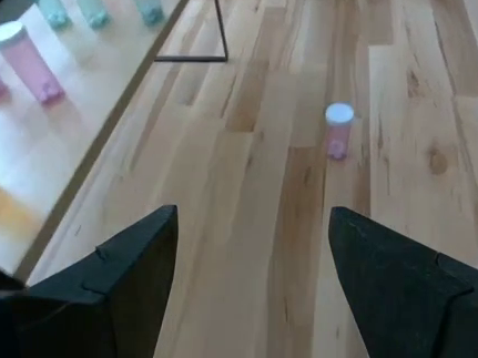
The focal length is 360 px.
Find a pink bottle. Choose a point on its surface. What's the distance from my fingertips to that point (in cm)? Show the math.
Where the fingertips would meet: pixel (260, 224), depth ≈ 11.0 cm
Pink bottle: pixel (9, 38), depth ≈ 25.8 cm
Ahead = object depth - fingertip depth = 25.8 - 11.0 = 14.8 cm
Right of the fingertips ≈ -16.8 cm
Down from the fingertips ≈ -10.8 cm
Total distance = sqrt(ahead^2 + right^2 + down^2) = sqrt(14.8^2 + (-16.8)^2 + (-10.8)^2) = 24.9 cm
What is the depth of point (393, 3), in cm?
56.0
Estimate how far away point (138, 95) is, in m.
0.53
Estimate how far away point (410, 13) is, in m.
0.54
